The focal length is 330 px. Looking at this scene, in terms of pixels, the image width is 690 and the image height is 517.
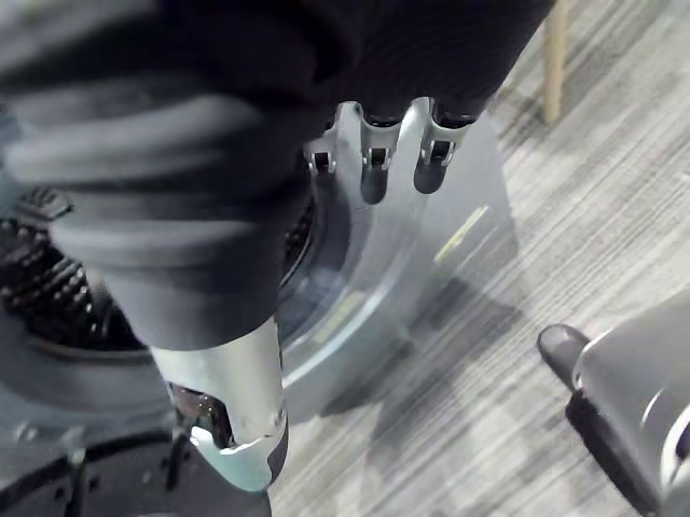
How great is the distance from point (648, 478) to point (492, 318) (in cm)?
34.1

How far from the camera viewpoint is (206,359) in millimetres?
70

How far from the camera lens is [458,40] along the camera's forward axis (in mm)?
63

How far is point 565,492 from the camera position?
434mm

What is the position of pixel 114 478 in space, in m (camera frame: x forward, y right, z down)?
(0.302, -0.209, 0.196)

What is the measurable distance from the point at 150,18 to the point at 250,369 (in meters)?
0.066

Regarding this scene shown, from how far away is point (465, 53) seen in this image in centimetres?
6.6

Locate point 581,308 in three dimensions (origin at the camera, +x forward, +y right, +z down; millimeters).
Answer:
(466, 350, 54)

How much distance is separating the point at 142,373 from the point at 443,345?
439mm

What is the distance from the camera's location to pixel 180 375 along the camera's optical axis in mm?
72

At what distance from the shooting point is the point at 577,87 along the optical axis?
1.695 feet

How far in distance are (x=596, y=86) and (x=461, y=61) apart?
2.051 feet

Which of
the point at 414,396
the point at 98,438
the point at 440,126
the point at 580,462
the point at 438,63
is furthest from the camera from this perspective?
the point at 414,396

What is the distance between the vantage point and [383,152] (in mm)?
142

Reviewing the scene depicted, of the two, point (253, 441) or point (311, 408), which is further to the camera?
point (311, 408)

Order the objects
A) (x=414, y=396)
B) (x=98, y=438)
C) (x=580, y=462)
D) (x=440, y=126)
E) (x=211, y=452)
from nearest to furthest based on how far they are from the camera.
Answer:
(x=211, y=452) → (x=440, y=126) → (x=98, y=438) → (x=580, y=462) → (x=414, y=396)

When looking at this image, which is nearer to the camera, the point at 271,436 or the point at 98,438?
the point at 271,436

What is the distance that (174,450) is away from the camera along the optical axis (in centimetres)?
34.6

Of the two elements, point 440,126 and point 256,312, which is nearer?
point 256,312

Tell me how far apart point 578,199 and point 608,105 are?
15.4 centimetres

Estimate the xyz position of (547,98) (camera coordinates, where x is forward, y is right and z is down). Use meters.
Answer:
(0.532, 0.344, -0.283)

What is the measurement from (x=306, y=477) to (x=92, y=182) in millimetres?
719

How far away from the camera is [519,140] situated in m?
0.548
